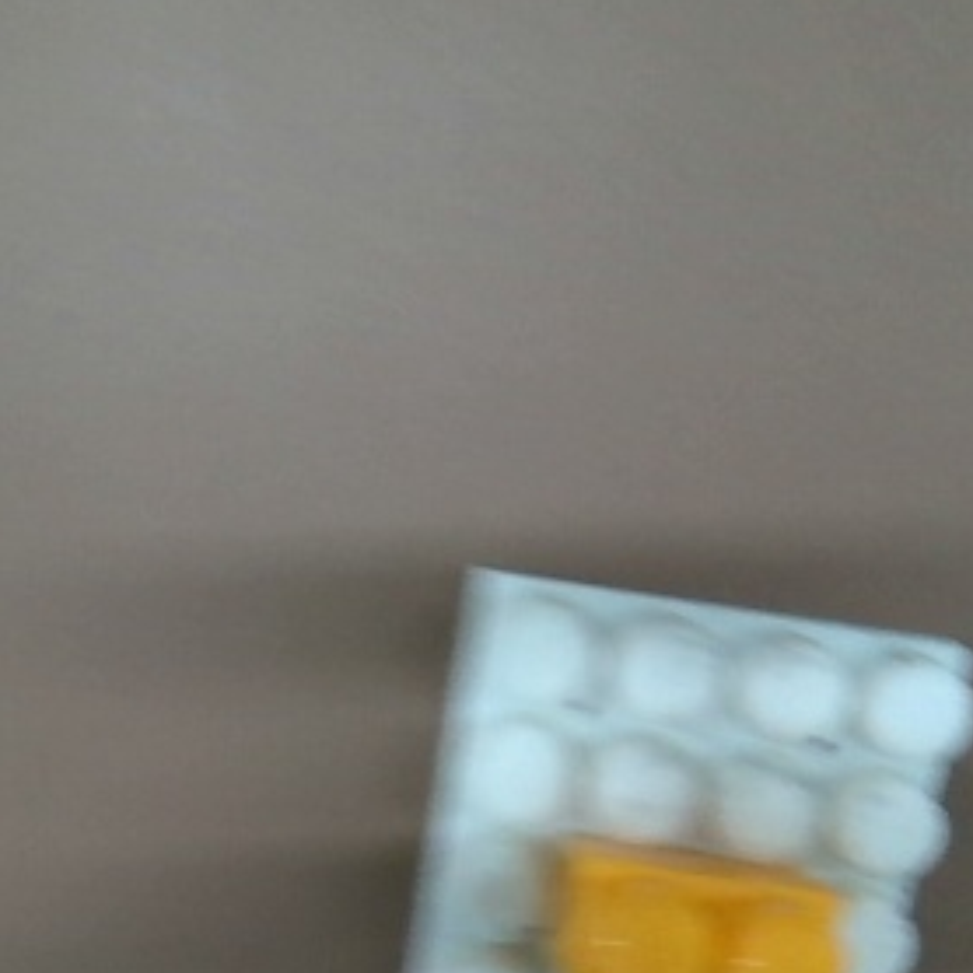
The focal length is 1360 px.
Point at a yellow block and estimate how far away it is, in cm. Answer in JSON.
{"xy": [656, 925], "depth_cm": 31.5}
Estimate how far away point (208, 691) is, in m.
0.358
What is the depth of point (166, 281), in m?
0.333
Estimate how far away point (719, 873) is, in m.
0.329
